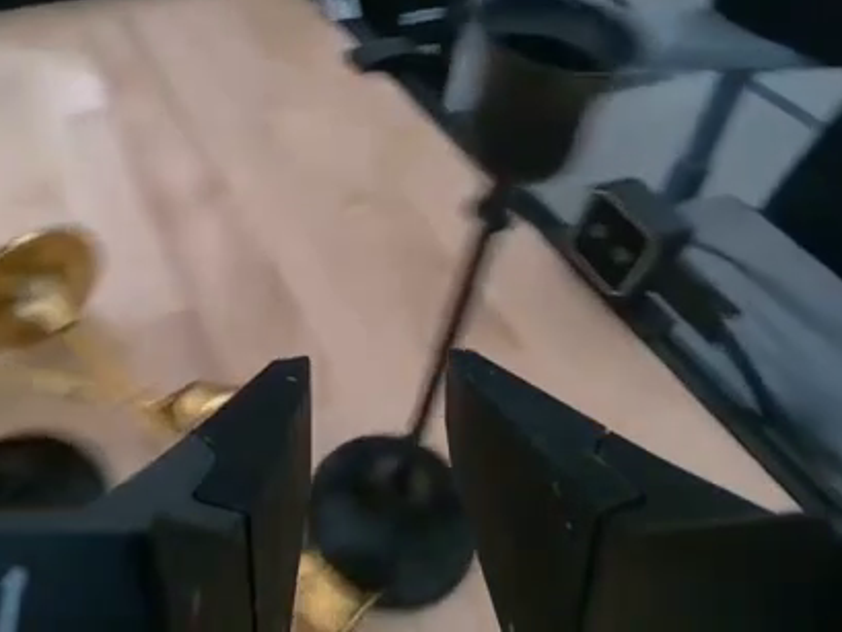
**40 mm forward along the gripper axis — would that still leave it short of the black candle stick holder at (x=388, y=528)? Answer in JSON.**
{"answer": true}

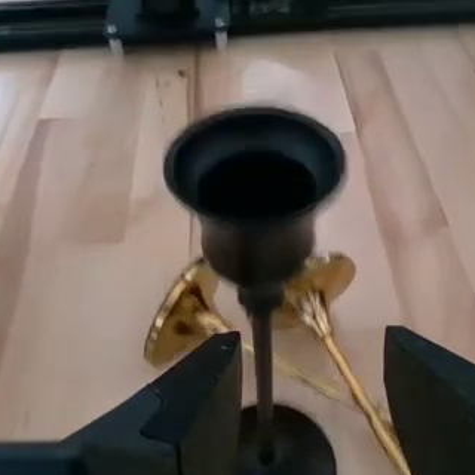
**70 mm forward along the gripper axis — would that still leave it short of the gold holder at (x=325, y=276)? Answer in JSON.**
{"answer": true}

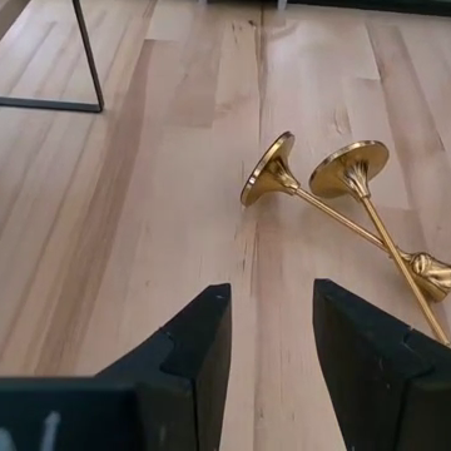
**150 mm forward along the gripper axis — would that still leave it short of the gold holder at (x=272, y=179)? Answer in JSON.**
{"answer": true}

